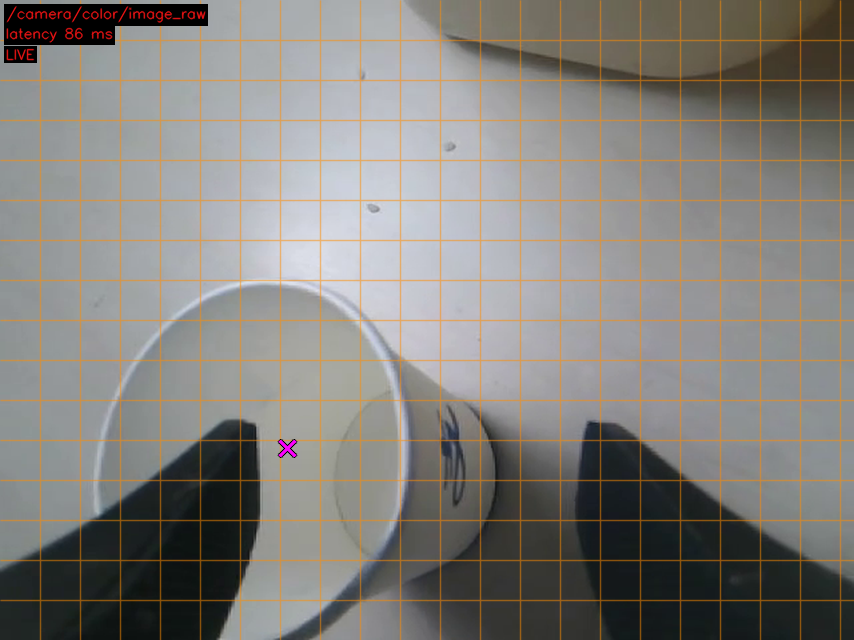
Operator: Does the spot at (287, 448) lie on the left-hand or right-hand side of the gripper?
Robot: From what I can see, left.
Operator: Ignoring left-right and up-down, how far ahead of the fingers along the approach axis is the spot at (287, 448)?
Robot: 0.065 meters or so.
